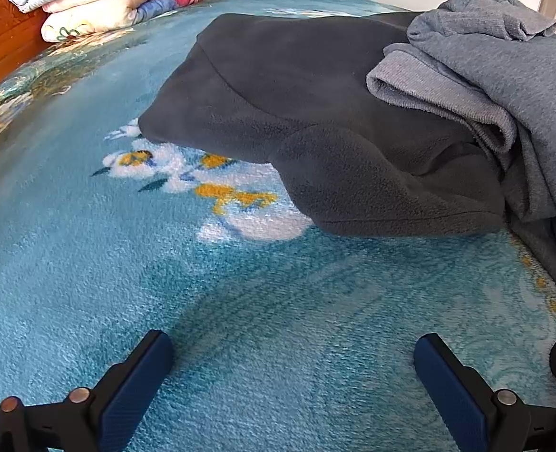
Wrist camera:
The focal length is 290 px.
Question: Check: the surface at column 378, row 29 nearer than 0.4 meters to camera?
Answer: yes

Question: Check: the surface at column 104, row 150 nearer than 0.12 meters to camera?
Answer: no

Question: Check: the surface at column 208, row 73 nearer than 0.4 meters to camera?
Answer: yes

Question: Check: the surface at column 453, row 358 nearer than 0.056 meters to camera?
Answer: no

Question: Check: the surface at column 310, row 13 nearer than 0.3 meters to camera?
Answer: no

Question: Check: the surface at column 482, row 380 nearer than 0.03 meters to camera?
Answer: no

